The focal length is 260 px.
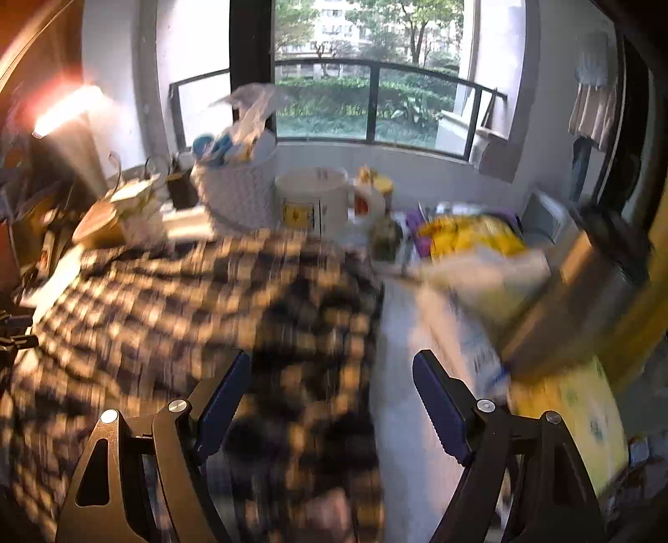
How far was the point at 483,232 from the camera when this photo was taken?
0.226 metres

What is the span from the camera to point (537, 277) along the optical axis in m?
0.135

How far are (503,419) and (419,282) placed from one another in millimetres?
225

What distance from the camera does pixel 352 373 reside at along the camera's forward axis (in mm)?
180

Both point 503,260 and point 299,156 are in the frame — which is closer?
point 503,260

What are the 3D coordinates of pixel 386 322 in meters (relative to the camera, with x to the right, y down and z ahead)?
(0.052, 0.034, 0.239)

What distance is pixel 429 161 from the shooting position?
5.090 feet

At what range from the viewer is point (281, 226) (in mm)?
327

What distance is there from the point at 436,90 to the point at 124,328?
2.092 metres

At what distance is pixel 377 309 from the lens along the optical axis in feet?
0.786

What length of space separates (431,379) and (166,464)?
9.5 centimetres

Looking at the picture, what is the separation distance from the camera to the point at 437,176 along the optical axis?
1.602 metres

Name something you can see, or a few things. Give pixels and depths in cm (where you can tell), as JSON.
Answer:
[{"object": "bare table strip", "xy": [401, 376], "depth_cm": 19.8}, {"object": "cardboard box", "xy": [585, 301]}, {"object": "white jar", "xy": [313, 201], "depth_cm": 29.3}]

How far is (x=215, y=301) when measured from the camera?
0.745 ft

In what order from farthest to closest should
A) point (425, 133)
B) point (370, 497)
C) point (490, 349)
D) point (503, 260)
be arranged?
point (425, 133)
point (490, 349)
point (503, 260)
point (370, 497)

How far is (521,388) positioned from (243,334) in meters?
0.248

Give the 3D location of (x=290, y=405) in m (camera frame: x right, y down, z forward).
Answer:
(-0.029, 0.083, 0.164)
